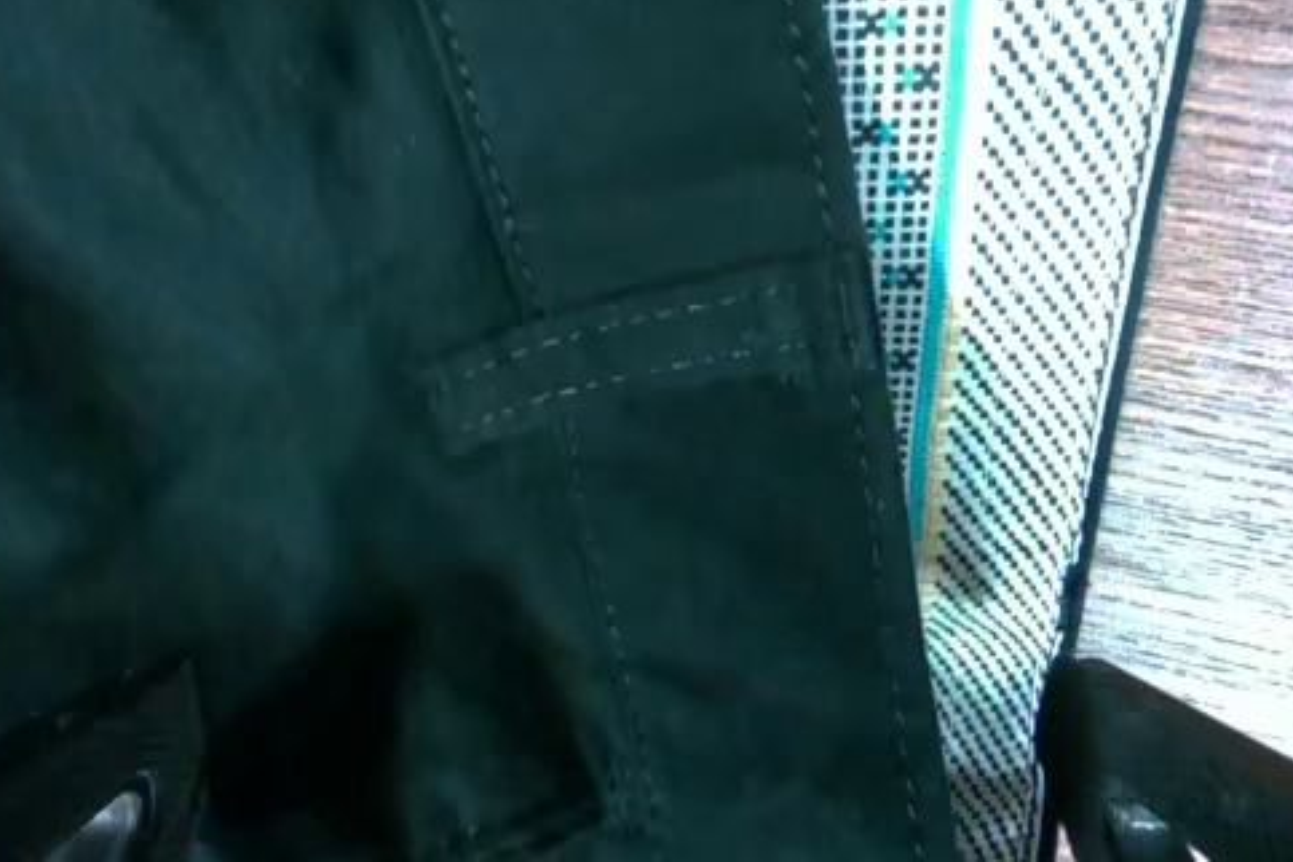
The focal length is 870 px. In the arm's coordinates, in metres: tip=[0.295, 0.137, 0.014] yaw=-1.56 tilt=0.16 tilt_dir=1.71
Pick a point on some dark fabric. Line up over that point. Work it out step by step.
Dark fabric: at (255, 153)
Going straight down, the gripper lands at: (656, 623)
Gap right in the image ≈ -0.047 m
Gap up in the image ≈ 0.053 m
Image right, in the arm's axes = (cos(yaw), sin(yaw)) = (cos(-1.56), sin(-1.56)) = (0.011, -1.000)
Image up, in the arm's axes = (-sin(yaw), cos(yaw)) = (1.000, 0.011)
Move = gap right * image right + gap up * image up = -0.047 * (0.011, -1.000) + 0.053 * (1.000, 0.011) = (0.052, 0.048) m
Target = tip + move = (0.295, 0.137) + (0.052, 0.048) = (0.347, 0.185) m
Distance to move = sqrt(0.052^2 + 0.048^2) = 0.071 m
Lined up already (within 0.02 m)? 0.071 >= 0.02, so no
